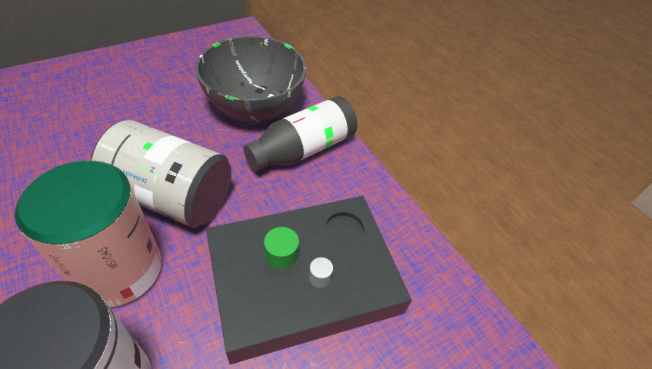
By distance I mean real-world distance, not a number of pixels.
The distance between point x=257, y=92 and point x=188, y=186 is 0.219 meters.
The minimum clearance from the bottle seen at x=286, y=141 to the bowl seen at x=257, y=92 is 0.014 meters.
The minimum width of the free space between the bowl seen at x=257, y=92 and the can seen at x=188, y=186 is 0.066 meters.
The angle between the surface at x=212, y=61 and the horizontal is 75 degrees.
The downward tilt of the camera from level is 50 degrees.
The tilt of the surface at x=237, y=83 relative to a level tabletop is 50 degrees.
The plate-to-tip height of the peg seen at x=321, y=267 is 0.018 meters.
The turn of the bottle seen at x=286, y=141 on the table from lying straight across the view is 37 degrees.
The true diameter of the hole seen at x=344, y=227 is 0.036 meters.
